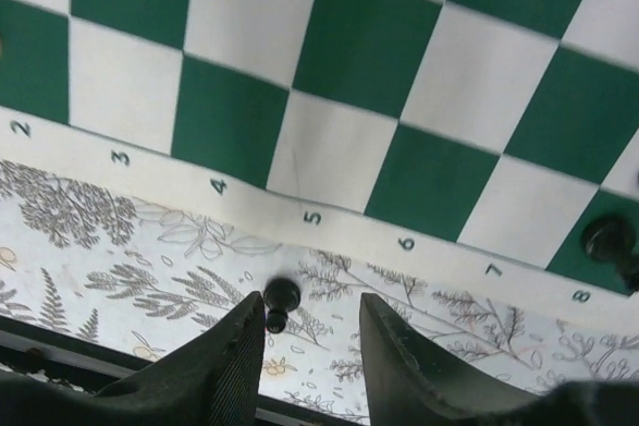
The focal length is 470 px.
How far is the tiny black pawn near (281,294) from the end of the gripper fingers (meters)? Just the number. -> 0.048
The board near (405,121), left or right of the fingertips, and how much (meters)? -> right: 0.031
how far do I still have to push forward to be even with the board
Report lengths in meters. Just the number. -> 0.050
